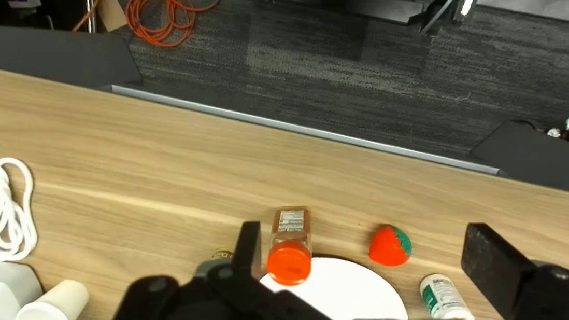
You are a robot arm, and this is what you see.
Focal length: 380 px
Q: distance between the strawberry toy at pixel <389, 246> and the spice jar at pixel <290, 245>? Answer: 0.130 meters
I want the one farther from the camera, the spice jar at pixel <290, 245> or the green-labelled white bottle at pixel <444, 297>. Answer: The green-labelled white bottle
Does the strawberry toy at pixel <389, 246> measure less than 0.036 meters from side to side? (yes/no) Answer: No
